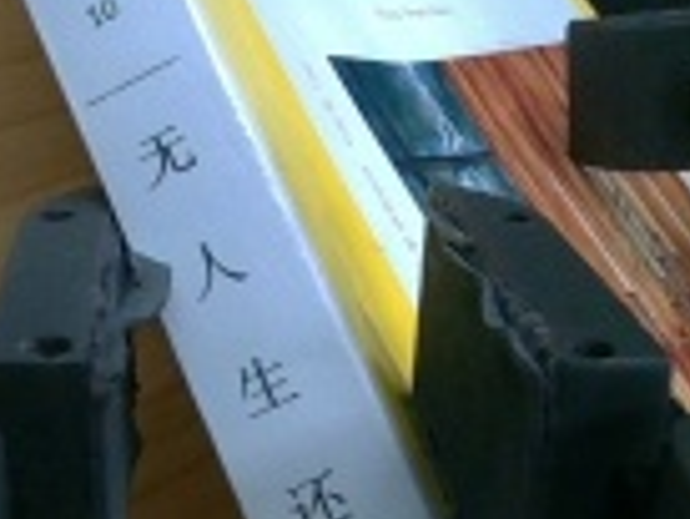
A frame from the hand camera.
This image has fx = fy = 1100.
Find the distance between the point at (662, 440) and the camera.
Its depth is about 8.0 cm.
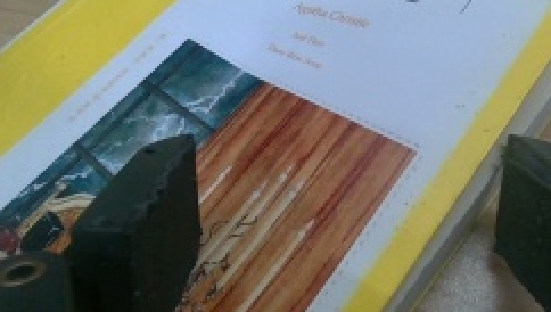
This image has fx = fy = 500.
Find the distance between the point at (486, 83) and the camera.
Its depth is about 8.9 cm.
